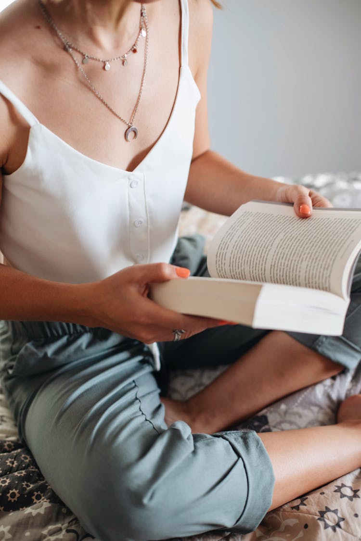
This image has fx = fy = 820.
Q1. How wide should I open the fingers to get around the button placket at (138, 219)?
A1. 3 cm

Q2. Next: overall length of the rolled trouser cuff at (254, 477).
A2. 16 cm

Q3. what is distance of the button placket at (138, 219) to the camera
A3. 153 cm

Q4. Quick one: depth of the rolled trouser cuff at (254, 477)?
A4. 136 cm

